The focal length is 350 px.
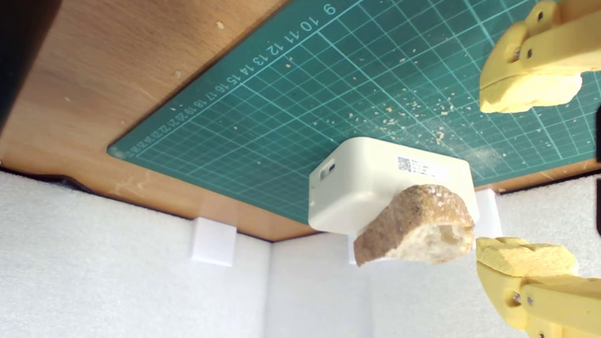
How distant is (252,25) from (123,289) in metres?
0.40

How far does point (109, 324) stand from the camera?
42.8 centimetres

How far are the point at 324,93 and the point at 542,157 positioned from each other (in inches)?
9.08

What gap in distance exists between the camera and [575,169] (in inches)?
14.36

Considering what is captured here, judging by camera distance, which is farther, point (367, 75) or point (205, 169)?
point (205, 169)

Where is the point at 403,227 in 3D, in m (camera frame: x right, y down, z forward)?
(0.082, 0.047, 0.279)

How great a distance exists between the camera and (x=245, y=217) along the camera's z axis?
0.54m

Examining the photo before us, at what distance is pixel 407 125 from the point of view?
1.004 feet

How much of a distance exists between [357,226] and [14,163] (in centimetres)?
40.2

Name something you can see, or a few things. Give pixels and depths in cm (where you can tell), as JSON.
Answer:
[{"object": "bread", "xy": [419, 226]}, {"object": "box", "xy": [372, 182], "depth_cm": 30.5}]

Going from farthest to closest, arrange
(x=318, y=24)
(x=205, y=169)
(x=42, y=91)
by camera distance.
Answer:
(x=205, y=169) → (x=42, y=91) → (x=318, y=24)

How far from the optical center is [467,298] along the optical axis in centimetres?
40.8

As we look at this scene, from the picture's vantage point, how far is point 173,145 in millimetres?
350

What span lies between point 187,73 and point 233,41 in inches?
2.01

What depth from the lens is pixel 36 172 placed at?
416mm

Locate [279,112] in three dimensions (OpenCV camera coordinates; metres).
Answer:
(-0.017, -0.048, 0.295)

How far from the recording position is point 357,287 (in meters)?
0.51
